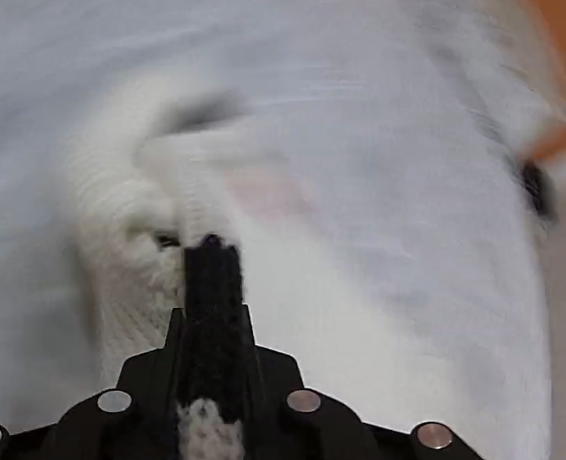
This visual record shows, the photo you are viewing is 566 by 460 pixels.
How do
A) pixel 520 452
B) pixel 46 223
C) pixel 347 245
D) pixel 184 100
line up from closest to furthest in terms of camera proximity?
pixel 46 223, pixel 184 100, pixel 347 245, pixel 520 452

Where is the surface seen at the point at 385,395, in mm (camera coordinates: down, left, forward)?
(143, -93, 347)

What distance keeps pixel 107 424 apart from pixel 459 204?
0.77m

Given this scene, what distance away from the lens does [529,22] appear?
1634 mm

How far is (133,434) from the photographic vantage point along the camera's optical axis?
0.07 meters

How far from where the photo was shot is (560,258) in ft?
6.73

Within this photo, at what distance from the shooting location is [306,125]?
1.328ft

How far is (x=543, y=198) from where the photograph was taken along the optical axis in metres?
2.26

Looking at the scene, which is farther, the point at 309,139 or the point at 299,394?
the point at 309,139

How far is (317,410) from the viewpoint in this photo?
0.08 metres

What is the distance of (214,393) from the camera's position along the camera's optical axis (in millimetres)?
87

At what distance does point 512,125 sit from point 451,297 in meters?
1.33

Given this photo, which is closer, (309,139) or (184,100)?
(184,100)

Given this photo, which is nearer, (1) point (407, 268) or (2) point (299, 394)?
(2) point (299, 394)

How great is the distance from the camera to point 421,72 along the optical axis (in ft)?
3.10

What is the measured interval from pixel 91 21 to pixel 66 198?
13.7 centimetres

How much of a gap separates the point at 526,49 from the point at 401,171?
1711 mm

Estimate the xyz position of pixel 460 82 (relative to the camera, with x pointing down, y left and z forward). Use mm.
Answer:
(-527, -675, 1424)

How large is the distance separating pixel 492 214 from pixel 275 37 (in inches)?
30.50

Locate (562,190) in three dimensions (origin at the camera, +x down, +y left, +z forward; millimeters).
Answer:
(-220, -1812, 2311)

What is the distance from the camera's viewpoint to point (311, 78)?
1.509 feet

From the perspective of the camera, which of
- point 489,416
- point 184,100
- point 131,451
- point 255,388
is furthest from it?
point 489,416

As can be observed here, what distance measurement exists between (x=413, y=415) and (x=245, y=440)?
13.89 inches
